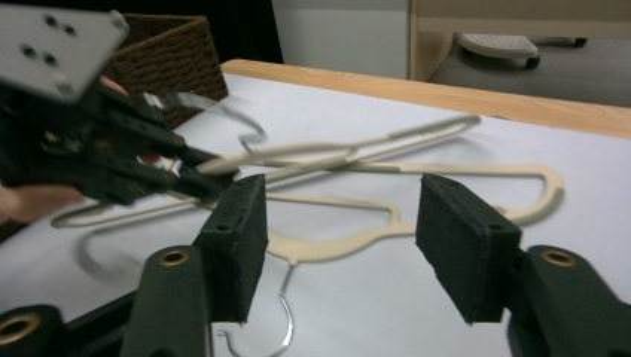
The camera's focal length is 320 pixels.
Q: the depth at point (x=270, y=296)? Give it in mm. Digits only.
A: 243
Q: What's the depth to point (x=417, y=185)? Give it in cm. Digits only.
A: 30.4
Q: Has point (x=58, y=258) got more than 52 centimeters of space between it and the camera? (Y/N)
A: N
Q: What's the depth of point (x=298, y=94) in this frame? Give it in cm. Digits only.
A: 48.1
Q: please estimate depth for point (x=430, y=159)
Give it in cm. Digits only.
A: 32.7
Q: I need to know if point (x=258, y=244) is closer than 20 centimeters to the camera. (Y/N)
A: Y
